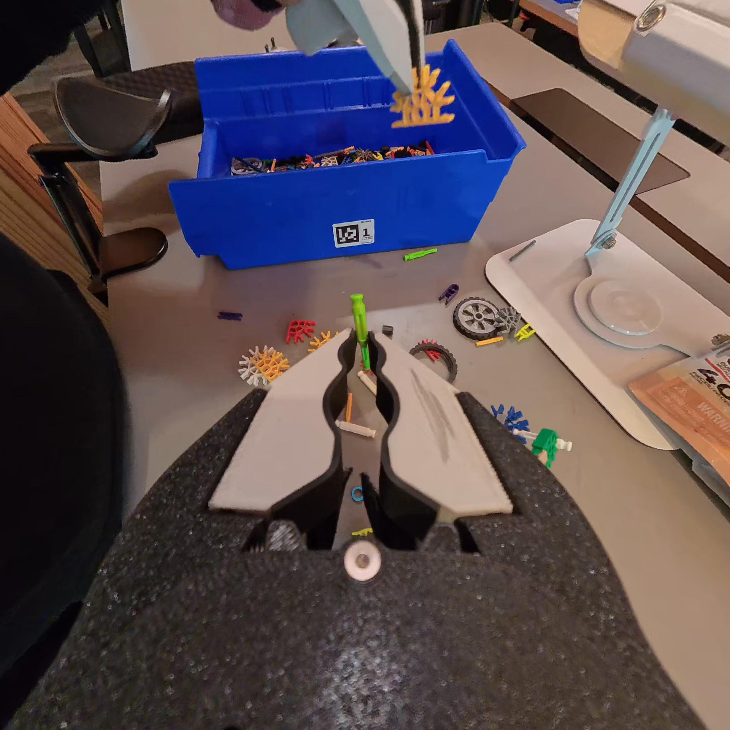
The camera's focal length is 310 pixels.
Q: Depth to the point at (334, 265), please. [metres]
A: around 0.327 metres
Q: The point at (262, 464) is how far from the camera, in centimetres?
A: around 7.2 centimetres
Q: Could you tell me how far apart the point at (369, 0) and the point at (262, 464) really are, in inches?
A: around 7.9 inches
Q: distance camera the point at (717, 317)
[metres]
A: around 0.284 metres
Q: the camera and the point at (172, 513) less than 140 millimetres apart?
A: yep
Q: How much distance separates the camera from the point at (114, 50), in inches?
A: around 64.3 inches
